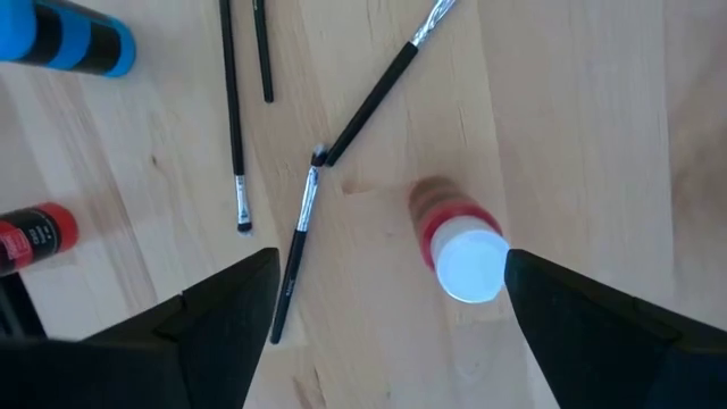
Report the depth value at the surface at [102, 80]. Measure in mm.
219 millimetres.

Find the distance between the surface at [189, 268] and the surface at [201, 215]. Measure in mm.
39 millimetres.

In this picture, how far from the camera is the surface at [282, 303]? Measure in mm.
238 millimetres.

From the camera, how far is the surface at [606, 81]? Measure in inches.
7.9 inches.

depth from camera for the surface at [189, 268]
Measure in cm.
24.3 centimetres.

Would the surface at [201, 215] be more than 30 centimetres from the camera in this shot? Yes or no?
No.

